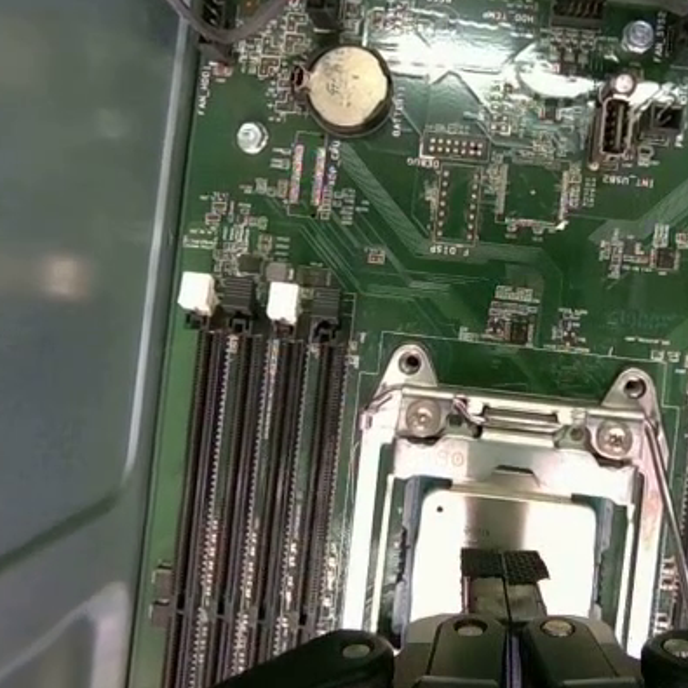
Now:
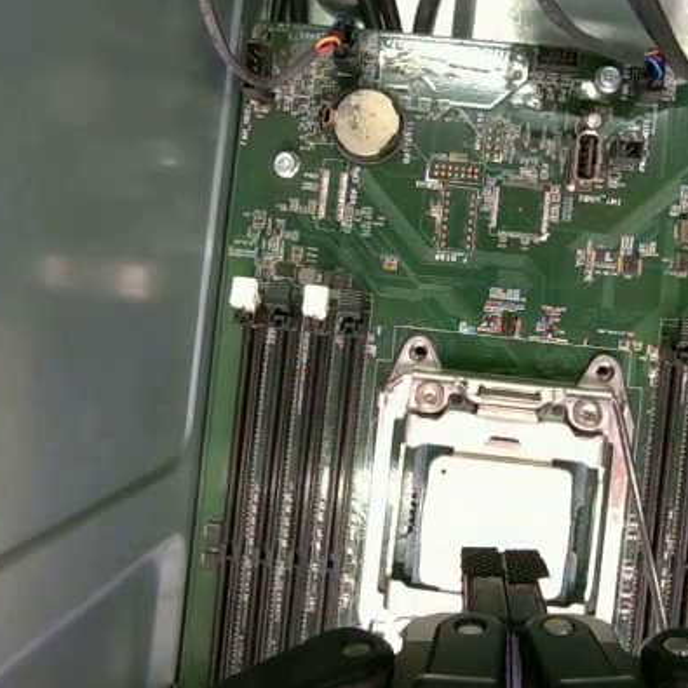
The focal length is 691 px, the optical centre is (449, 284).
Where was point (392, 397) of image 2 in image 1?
[378, 418]
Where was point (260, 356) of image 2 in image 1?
[219, 368]
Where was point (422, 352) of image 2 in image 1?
[414, 364]
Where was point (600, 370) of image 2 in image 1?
[628, 385]
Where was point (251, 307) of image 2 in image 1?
[205, 309]
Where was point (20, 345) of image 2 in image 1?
out of view
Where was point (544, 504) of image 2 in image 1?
[561, 547]
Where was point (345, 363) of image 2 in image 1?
[322, 376]
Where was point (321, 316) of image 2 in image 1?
[291, 320]
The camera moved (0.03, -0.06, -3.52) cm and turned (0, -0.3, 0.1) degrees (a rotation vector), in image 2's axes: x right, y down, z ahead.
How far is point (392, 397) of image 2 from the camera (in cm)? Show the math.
Same point in image 1: (378, 418)
Lens distortion: small
Corrected for the turn = (378, 418) rotated by (0, 0.3, -0.1) degrees = (382, 418)
Shift in y = 418 - 397 = 21 px
Pixels from centre = 418 - 284 = 134 px
Depth = (focal length * move down - pixels from centre * move ahead) / shift = (691 * (-0.06) - 134 * (-3.52)) / 21 = (-41.46 - (-471.68)) / 21 = 430.22 / 21 = 20.5 cm
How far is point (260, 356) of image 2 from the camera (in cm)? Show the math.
Same point in image 1: (219, 368)
Lens distortion: small
Corrected for the turn = (219, 368) rotated by (0, 0.3, -0.1) degrees = (223, 368)
Shift in x = 223 - 260 = -37 px
Pixels from centre = 223 - 449 = -226 px
Depth = (focal length * move right - pixels from centre * move ahead) / shift = (691 * 0.03 - (-226) * (-3.52)) / (-37) = (20.73 - 795.52) / (-37) = -774.79 / (-37) = 20.9 cm
